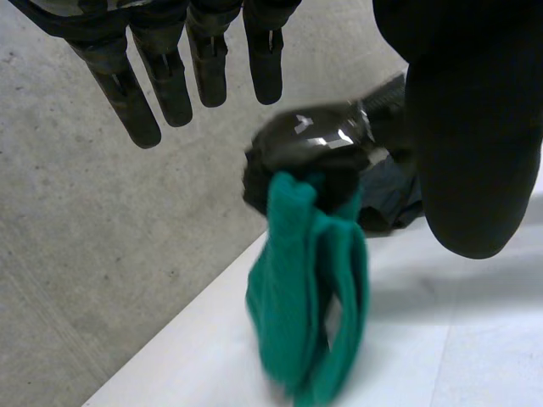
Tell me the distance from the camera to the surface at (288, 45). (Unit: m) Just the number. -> 1.174
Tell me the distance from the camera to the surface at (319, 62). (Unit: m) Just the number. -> 1.297
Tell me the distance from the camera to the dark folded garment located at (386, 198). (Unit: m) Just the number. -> 0.539
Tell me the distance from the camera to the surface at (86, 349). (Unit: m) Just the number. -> 0.578
